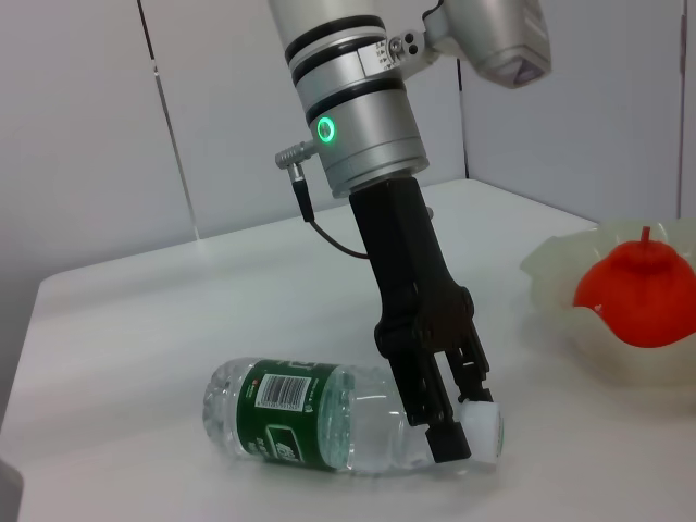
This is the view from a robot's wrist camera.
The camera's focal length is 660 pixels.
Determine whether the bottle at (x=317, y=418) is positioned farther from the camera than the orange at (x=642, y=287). no
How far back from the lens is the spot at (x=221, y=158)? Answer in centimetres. 88.5 centimetres
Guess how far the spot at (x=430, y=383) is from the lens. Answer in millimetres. 335 millimetres
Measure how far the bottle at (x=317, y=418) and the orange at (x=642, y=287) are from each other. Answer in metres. 0.244 metres
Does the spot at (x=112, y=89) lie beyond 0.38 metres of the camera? yes
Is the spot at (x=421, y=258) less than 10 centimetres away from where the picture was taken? no
